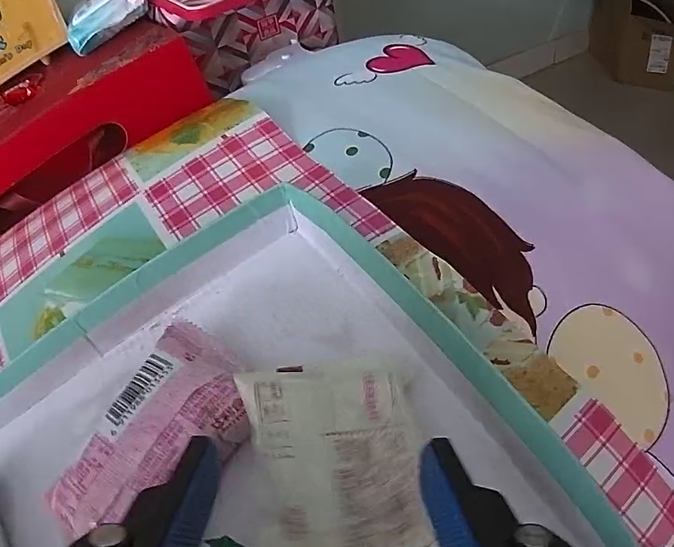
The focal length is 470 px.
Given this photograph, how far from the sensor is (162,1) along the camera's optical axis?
388 millimetres

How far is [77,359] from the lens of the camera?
0.659 feet

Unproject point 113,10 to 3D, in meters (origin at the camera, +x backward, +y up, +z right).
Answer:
(-0.384, 0.281, -0.224)

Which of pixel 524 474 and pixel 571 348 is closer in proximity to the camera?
pixel 524 474

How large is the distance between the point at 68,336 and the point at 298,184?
0.149 m

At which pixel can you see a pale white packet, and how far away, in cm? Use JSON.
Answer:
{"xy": [338, 472], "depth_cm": 13.4}

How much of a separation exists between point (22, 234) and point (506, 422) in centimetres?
31.3

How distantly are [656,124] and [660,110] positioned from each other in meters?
0.102

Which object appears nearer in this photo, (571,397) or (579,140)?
(571,397)

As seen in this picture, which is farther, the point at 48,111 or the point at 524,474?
the point at 48,111

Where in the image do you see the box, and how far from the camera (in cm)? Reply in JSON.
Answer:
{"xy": [360, 246], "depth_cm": 19.5}

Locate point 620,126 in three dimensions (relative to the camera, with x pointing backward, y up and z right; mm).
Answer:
(-1001, 399, 734)

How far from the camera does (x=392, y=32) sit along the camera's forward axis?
808 mm

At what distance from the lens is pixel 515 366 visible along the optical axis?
0.176 m

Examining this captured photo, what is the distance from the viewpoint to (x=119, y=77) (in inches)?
14.03

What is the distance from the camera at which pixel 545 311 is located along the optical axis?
0.620ft

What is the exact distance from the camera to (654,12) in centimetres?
92.1

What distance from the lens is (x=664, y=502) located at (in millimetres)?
131

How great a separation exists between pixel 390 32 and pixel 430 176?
2.281 ft
